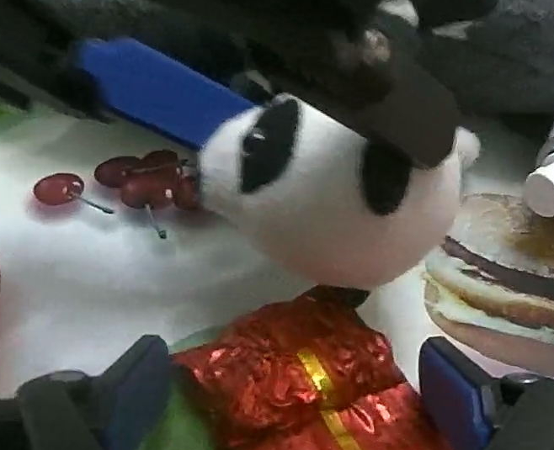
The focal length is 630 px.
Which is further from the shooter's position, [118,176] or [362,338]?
[118,176]

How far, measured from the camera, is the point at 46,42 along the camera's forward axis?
13.0cm

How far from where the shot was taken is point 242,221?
148mm

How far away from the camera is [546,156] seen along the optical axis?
0.212 metres

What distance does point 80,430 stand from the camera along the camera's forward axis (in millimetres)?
77

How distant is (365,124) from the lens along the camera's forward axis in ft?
0.380

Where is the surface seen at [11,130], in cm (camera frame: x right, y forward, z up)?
(-11.5, 25.2, 4.0)

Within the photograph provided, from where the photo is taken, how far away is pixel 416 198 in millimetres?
138

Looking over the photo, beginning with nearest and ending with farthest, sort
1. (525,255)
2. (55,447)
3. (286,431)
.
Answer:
(55,447) → (286,431) → (525,255)

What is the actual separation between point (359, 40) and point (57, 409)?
0.072 m

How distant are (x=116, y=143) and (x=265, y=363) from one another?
13.0 centimetres

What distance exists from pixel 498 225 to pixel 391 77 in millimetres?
140

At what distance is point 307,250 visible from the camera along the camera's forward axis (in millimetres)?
142

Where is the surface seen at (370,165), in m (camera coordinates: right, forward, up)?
(0.020, 0.131, 0.013)

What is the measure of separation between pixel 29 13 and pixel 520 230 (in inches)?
7.35

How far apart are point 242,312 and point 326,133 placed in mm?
80

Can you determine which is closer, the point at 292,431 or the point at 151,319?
the point at 292,431

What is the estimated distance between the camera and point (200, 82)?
15.3 cm

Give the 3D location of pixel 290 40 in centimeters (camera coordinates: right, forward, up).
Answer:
(0.2, 8.9, 2.7)

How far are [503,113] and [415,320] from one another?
10.6 centimetres

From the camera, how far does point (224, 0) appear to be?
0.081 metres

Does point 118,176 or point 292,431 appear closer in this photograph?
point 292,431

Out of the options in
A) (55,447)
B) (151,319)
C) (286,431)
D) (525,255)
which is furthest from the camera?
(525,255)
